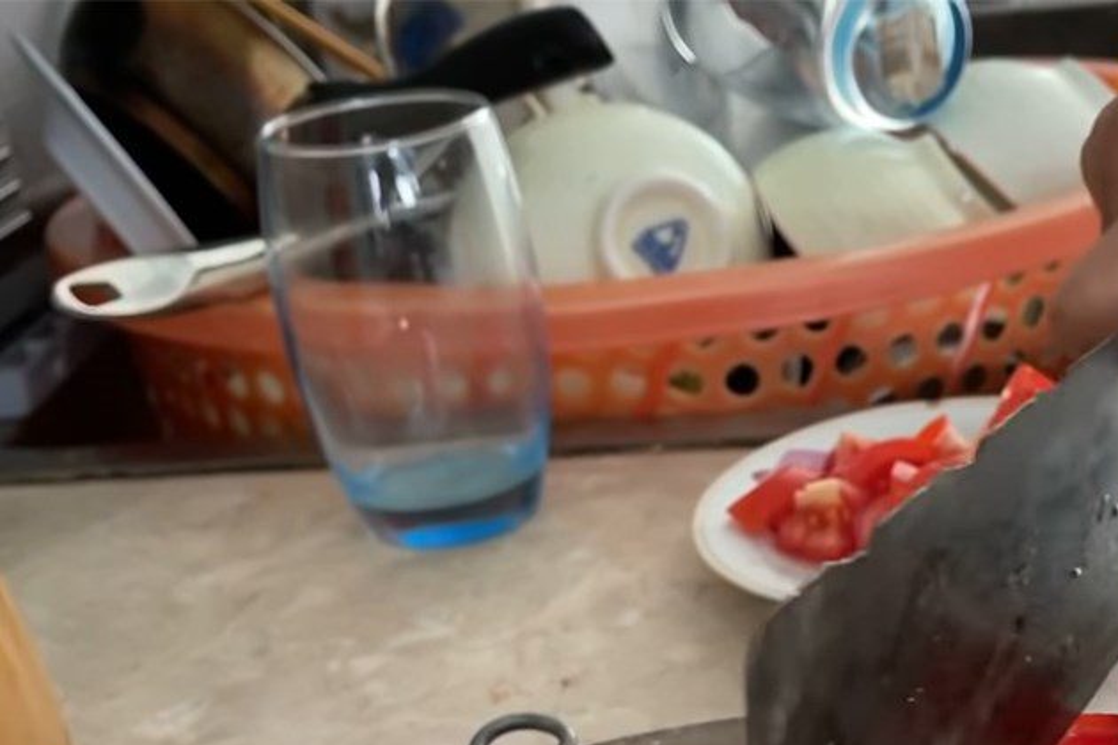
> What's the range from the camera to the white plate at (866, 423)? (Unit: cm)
About 83.3 centimetres.
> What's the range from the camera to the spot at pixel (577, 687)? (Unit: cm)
About 74.7 centimetres.
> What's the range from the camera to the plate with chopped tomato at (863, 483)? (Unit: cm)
About 77.4 centimetres.
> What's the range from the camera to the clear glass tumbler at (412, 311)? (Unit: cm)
About 80.6 centimetres.
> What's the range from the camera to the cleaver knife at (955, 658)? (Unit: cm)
About 55.3 centimetres.
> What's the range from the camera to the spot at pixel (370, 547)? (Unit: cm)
About 83.8 centimetres.
